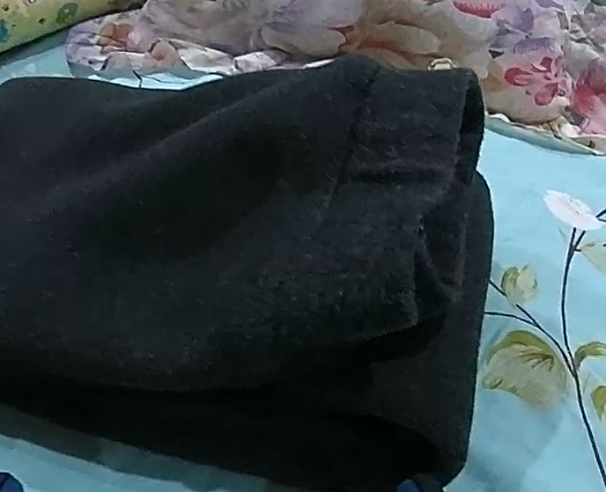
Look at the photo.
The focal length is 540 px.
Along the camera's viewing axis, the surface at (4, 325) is 0.138 meters out.
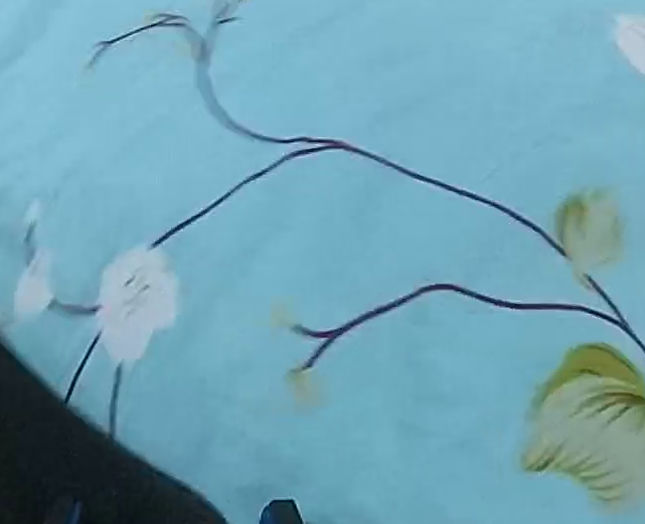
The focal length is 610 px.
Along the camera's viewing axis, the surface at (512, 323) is 0.126 meters out.
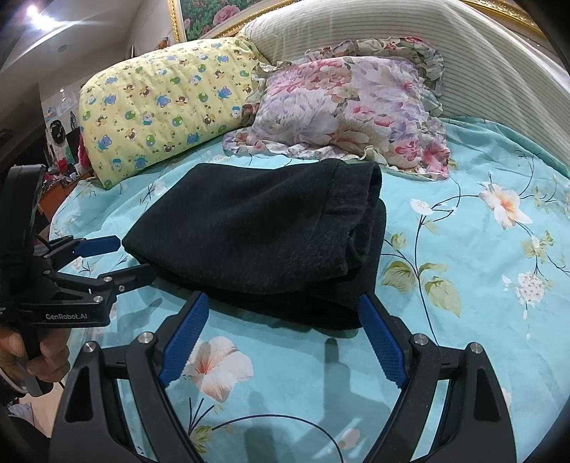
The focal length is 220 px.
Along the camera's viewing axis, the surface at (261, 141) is 0.414 meters out.
